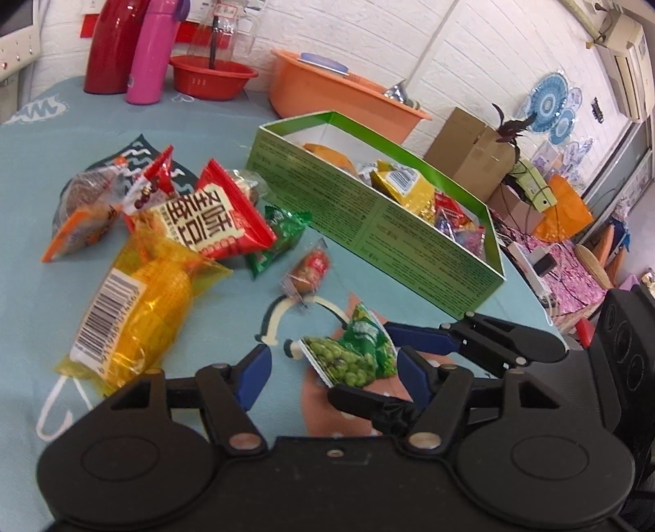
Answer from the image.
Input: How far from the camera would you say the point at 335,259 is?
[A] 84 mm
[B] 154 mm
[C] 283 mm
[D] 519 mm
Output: [C]
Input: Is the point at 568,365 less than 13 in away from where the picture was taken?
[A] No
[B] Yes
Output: [B]
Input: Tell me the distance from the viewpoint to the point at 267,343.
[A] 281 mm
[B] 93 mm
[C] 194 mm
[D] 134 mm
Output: [C]
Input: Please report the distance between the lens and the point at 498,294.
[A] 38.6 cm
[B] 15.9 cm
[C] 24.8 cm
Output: [A]
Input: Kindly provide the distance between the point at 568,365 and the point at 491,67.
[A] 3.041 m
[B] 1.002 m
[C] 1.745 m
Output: [B]
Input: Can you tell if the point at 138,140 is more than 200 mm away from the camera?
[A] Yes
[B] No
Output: [A]
